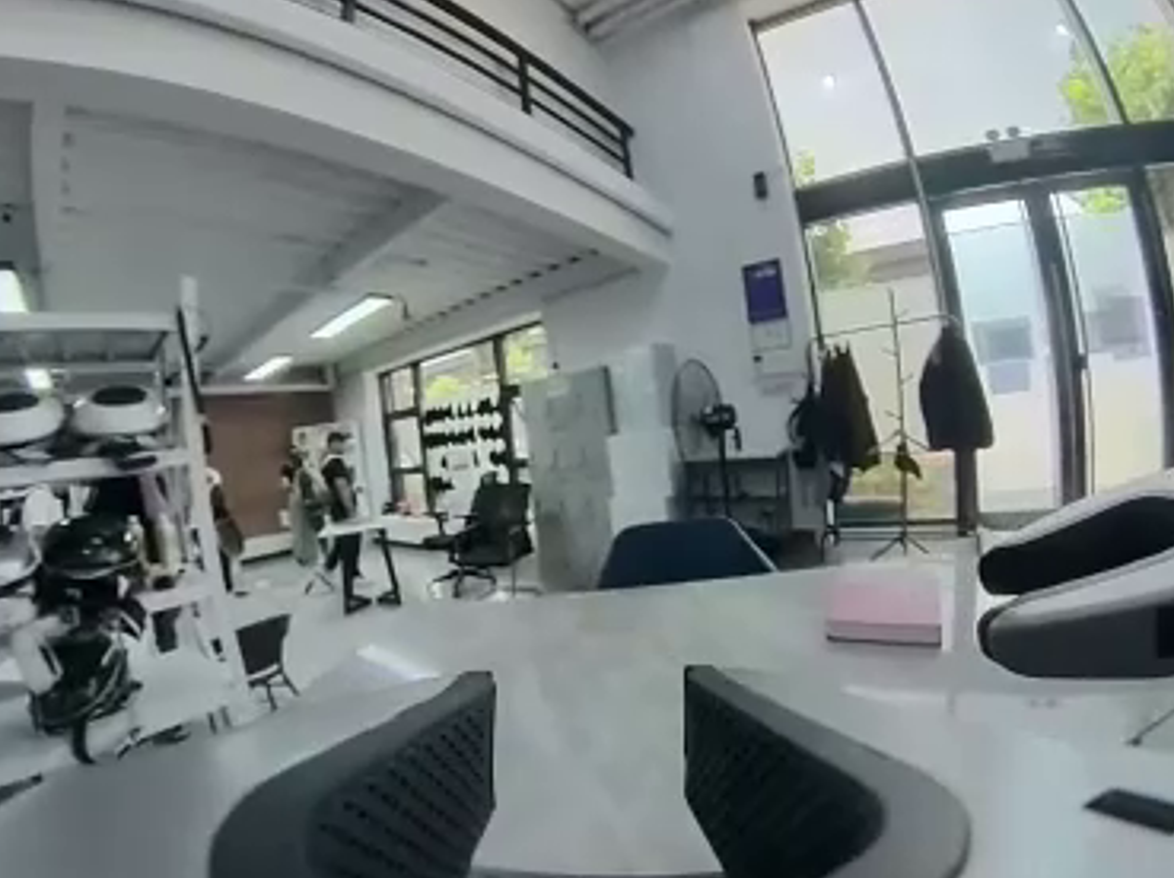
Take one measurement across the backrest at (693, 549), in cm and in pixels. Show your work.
Physical span ≈ 34.5 cm
Edges: (609, 558), (755, 544)
Span in the image = sqrt((755 - 609)^2 + (558 - 544)^2) = 147 px
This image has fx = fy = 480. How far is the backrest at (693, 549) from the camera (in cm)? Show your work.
Distance = focal length * physical span / span in the image = 480 * 34.5 / 147 = 112.7 cm
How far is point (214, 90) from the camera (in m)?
1.210
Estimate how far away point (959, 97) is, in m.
2.652
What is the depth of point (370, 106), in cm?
172.1
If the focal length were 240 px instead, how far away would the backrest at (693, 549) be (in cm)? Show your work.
Distance = focal length * physical span / span in the image = 240 * 34.5 / 147 = 56.3 cm
